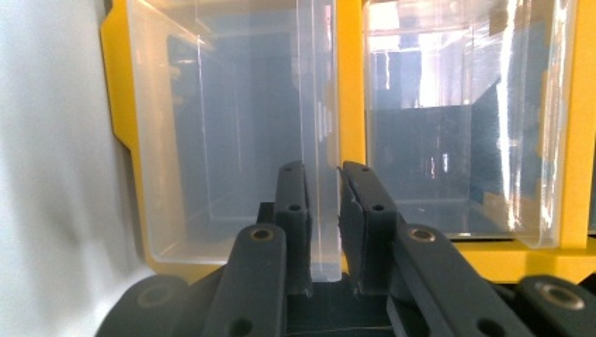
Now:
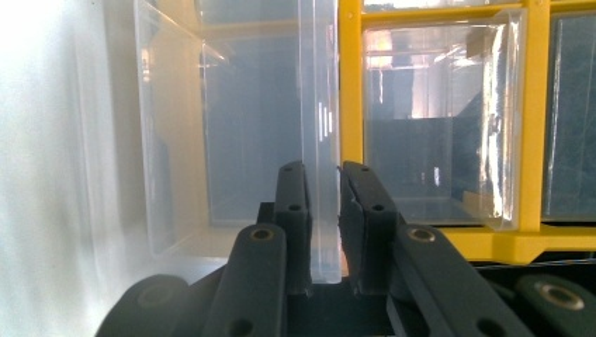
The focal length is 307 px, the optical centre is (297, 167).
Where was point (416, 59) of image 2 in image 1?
[428, 38]
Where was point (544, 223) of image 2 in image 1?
[592, 237]
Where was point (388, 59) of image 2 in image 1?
[395, 39]
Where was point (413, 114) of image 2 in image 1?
[424, 102]
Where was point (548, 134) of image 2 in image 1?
out of view
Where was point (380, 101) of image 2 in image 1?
[386, 89]
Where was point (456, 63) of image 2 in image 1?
[476, 42]
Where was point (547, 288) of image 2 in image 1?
on the gripper
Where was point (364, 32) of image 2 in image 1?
[366, 6]
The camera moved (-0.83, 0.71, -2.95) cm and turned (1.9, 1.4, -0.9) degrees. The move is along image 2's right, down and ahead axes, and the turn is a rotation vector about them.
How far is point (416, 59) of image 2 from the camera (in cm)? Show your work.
Match in image 1: (428, 38)
Lens distortion: small
Corrected for the turn = (428, 38) rotated by (-1.9, -1.4, 0.9) degrees = (419, 53)
Disparity in y = 53 - 59 = -6 px, too small to triangulate
Depth ≈ 18.7 cm
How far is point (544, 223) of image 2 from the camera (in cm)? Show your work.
Match in image 1: (592, 237)
Lens distortion: small
Corrected for the turn = (592, 237) rotated by (-1.9, -1.4, 0.9) degrees = (579, 251)
Disparity in x = 579 - 544 = 35 px
Pixels from centre = 579 - 297 = 282 px
Depth = (focal length · move right - pixels from centre · move ahead) / disparity = (307 · (-0.83) - 282 · (-2.95)) / 35 = (-254.81 - (-831.9)) / 35 = 577.09 / 35 = 16.5 cm
